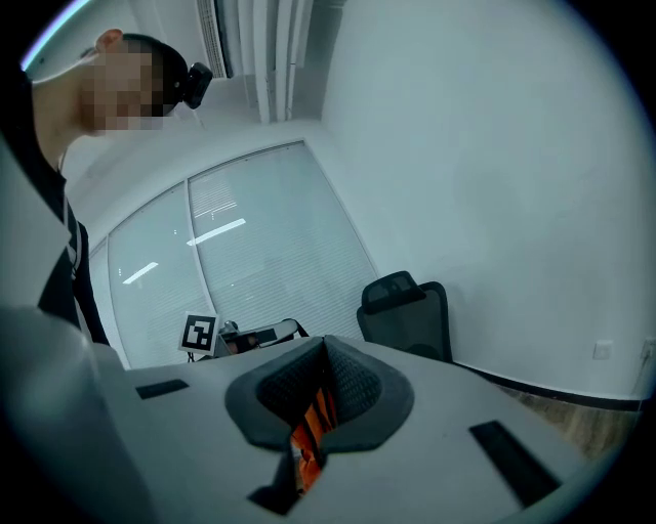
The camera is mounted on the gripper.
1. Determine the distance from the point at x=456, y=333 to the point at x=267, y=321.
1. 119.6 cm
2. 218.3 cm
1. 119.6 cm
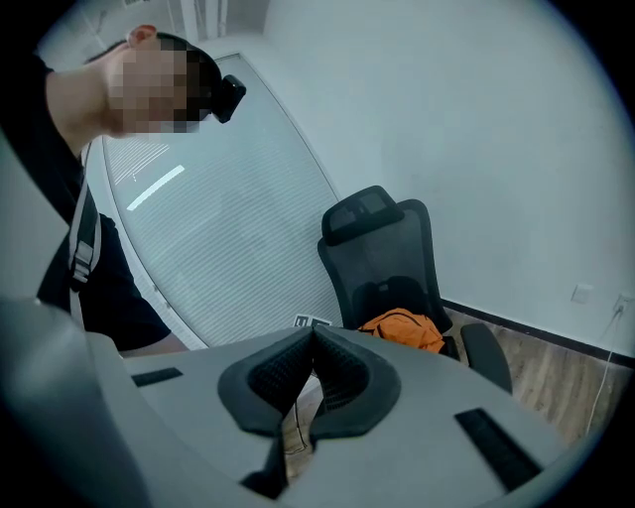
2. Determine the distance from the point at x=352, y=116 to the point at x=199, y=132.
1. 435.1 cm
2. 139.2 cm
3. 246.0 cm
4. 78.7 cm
4. 78.7 cm
